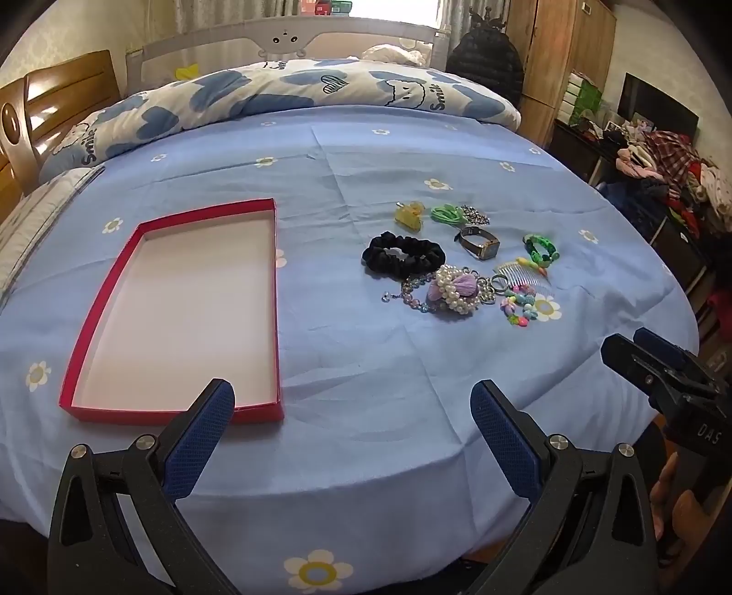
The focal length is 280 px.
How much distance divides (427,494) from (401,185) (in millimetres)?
440

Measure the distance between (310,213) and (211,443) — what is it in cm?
33.5

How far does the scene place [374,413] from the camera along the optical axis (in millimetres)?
191

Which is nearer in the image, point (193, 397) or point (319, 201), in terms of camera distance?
point (193, 397)

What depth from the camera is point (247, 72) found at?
2.273 ft

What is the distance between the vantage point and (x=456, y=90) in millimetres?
838

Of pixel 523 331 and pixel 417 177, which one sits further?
pixel 417 177

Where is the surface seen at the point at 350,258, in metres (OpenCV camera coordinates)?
(-0.002, -0.048, 0.310)

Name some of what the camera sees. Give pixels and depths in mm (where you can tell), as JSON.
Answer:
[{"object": "shallow red box", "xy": [115, 284], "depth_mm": 249}, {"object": "cluttered shelf", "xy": [664, 174]}, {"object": "wardrobe", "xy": [558, 60]}, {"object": "rolled blue-and-white quilt", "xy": [284, 92], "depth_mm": 697}]

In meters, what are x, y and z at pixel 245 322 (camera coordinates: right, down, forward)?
(-0.096, 0.019, 0.242)

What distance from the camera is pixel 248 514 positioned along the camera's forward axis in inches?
5.29

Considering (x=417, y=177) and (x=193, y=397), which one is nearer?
(x=193, y=397)

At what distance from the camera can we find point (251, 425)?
0.178 meters

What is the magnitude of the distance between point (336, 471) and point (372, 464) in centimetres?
2.4

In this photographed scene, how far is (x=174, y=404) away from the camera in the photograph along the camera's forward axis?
0.593 feet

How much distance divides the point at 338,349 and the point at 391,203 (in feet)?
0.853

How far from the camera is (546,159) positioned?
2.318 ft

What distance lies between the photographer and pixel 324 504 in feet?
0.473
